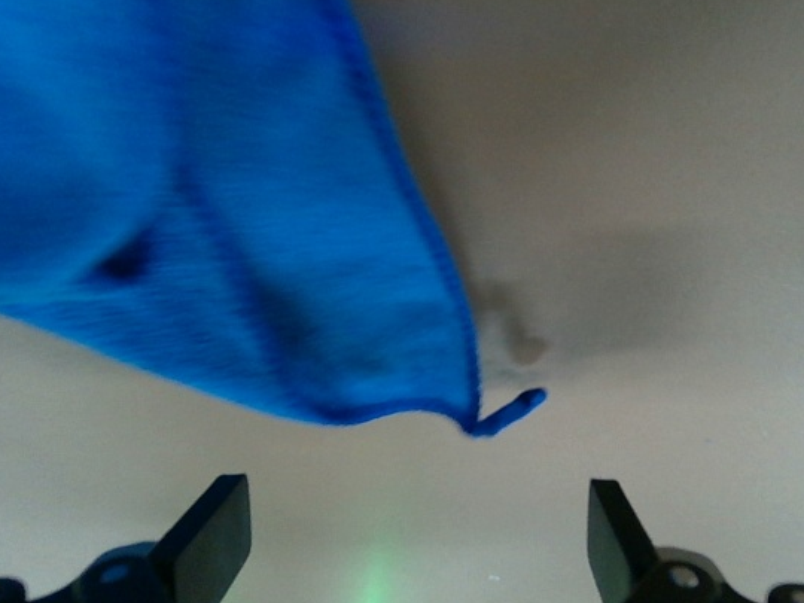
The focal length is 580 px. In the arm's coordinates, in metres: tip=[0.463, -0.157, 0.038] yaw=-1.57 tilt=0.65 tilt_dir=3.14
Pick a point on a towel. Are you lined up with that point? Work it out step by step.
Towel: at (207, 189)
Where the gripper would land if it went straight down: (428, 381)
Offset right in the picture ~ -0.051 m
Offset up in the picture ~ 0.075 m
Picture right, in the arm's axes = (cos(yaw), sin(yaw)) = (cos(-1.57), sin(-1.57)) = (0.001, -1.000)
Picture up, in the arm's axes = (-sin(yaw), cos(yaw)) = (1.000, 0.001)
Move = offset right * picture right + offset up * picture up = -0.051 * (0.001, -1.000) + 0.075 * (1.000, 0.001) = (0.075, 0.051) m
Goal = tip + move = (0.463, -0.157) + (0.075, 0.051) = (0.538, -0.106) m
Distance to move = sqrt(0.075**2 + 0.051**2) = 0.091 m
Lined up (within 0.02 m)? 0.091 >= 0.02, so no
